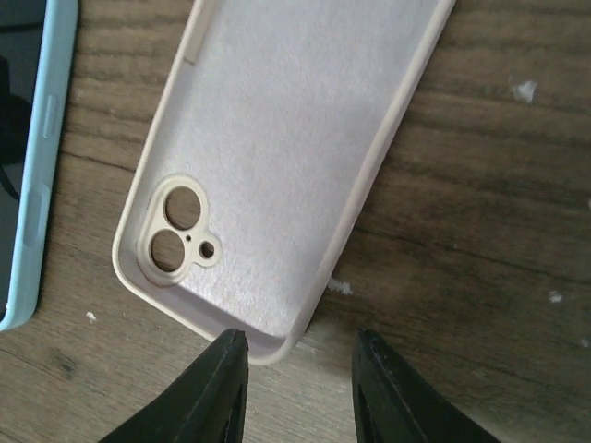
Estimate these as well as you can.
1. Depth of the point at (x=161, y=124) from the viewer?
128 millimetres
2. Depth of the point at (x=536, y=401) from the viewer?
101 millimetres
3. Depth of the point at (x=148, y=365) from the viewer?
143 millimetres
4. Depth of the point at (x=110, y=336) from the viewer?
148 millimetres
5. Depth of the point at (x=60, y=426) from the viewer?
159 millimetres
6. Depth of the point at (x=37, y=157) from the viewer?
142 millimetres
